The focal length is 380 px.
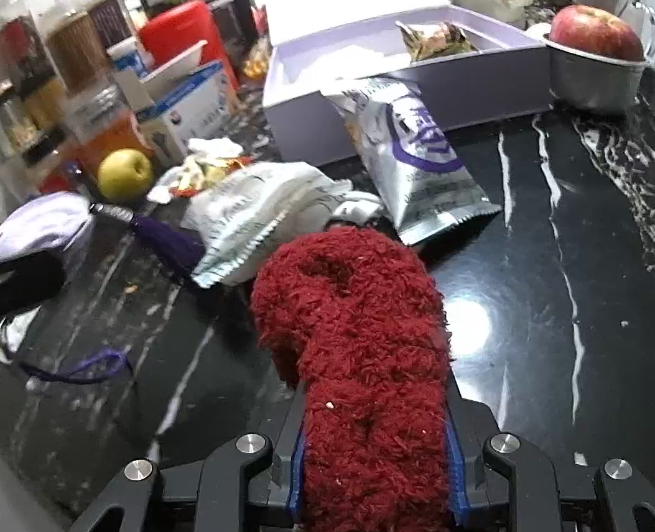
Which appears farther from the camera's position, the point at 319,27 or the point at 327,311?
the point at 319,27

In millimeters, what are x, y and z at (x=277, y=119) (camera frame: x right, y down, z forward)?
(-37, -101, 252)

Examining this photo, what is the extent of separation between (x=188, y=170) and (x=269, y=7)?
322 mm

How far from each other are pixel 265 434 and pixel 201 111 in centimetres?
37.8

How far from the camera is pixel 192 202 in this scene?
8.29 inches

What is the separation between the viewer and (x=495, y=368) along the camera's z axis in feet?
0.454

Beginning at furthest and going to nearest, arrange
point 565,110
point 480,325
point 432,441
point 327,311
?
point 565,110 > point 480,325 > point 327,311 > point 432,441

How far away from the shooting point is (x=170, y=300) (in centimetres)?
22.9

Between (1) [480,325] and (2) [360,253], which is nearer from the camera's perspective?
(2) [360,253]

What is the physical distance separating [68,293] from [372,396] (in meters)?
0.310

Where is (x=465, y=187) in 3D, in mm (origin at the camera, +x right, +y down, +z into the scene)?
(72, -42, 189)

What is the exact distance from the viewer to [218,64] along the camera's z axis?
0.387m

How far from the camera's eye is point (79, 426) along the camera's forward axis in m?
0.181

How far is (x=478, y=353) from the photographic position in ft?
0.478

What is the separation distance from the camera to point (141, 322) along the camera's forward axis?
22.4 cm

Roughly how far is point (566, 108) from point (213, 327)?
309 millimetres

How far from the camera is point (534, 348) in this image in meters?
0.138

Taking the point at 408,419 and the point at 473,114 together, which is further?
the point at 473,114

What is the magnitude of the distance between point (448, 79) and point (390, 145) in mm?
97

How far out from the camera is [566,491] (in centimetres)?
5.8

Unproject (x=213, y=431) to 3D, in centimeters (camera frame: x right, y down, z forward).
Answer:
(-5.4, 7.4, 15.8)

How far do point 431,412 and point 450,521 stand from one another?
28 mm

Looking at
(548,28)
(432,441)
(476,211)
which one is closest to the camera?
(432,441)
